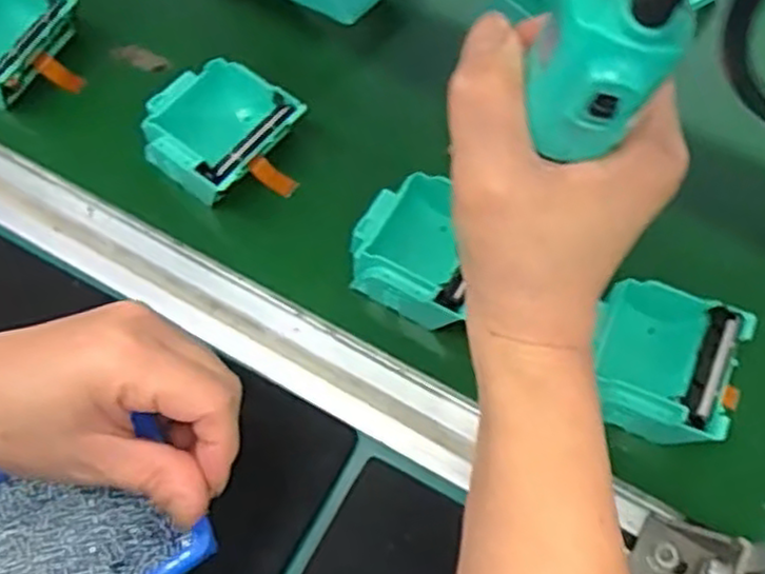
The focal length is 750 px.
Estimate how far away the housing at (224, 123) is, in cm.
45.2
